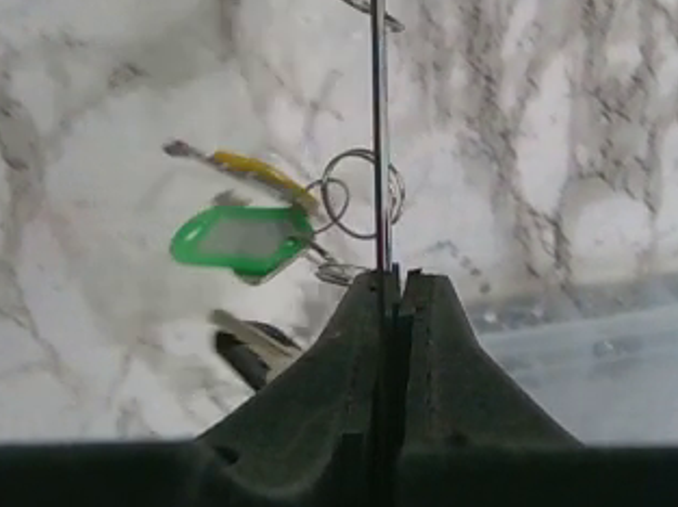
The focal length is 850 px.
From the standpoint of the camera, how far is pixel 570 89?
34.1 cm

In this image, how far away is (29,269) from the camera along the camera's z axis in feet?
1.107

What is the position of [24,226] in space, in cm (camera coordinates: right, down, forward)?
(-11.4, -1.1, 32.7)

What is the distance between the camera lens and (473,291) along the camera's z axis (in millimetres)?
391

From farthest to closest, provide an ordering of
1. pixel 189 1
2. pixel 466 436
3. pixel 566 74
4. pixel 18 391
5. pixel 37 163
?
pixel 18 391, pixel 566 74, pixel 37 163, pixel 189 1, pixel 466 436

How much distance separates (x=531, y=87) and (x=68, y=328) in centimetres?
20.9

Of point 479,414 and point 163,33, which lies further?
point 163,33

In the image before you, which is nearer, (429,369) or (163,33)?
(429,369)

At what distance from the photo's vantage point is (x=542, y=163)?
1.179 ft

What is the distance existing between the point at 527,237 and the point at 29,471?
0.359m

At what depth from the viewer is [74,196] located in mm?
324

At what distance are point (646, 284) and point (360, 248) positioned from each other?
15.2cm

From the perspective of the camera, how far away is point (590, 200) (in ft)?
1.236

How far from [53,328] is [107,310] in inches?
0.84

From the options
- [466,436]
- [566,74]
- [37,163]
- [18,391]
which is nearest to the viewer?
[466,436]

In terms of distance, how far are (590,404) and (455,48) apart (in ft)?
0.706

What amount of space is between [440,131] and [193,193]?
100mm

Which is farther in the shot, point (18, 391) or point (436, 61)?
point (18, 391)

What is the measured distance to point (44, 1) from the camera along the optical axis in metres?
0.282

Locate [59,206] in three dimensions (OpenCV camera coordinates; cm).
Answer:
(-10.1, -1.8, 32.5)

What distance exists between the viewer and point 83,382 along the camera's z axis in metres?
0.373

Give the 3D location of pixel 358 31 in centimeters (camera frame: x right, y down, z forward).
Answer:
(0.7, -8.2, 30.9)

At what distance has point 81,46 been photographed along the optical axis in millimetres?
293
